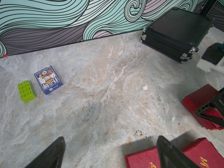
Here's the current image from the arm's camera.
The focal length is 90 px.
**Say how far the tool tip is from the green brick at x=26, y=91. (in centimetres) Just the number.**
32.3

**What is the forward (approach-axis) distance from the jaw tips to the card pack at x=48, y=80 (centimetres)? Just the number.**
22.2

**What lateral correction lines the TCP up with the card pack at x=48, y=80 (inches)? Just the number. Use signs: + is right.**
-8.0

